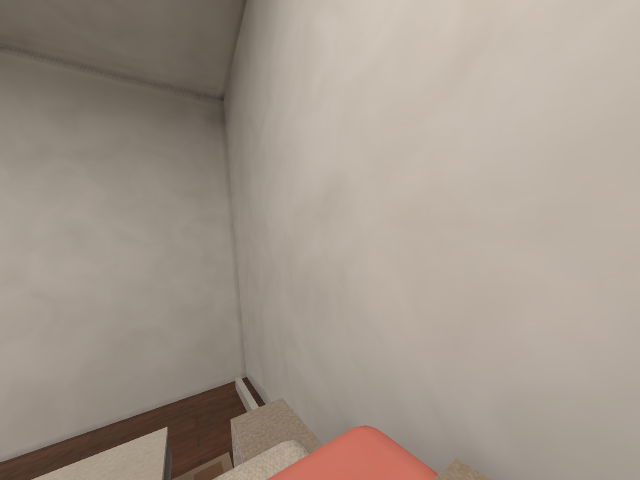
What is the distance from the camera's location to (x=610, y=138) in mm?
338

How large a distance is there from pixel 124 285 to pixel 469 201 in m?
2.67

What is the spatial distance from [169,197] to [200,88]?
1.30m

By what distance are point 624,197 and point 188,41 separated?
2.93 metres

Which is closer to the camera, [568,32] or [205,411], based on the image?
[568,32]

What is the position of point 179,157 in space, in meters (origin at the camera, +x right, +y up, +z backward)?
(-1.505, 0.884, -2.488)

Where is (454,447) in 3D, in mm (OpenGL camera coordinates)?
(325, -502, -562)

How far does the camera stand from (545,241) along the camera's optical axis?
15.89 inches

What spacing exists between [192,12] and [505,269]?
2.72 metres

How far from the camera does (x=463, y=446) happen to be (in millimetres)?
543

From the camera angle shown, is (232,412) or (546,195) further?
(232,412)

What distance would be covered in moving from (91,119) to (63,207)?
34.14 inches

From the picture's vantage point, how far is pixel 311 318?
3.800ft

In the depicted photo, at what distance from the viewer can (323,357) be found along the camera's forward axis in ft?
3.53

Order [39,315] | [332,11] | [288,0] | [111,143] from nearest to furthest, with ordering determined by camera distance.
[332,11] < [288,0] < [39,315] < [111,143]

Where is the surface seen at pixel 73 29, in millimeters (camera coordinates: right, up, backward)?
(-1987, 1697, -1872)

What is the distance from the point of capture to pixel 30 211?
1874mm

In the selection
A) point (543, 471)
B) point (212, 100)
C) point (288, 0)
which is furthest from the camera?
point (212, 100)

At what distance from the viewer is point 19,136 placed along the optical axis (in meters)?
1.91

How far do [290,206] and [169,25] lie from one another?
202.5 centimetres

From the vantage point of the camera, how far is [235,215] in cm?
256.9

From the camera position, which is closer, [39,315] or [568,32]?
[568,32]

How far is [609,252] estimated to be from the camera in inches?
13.55
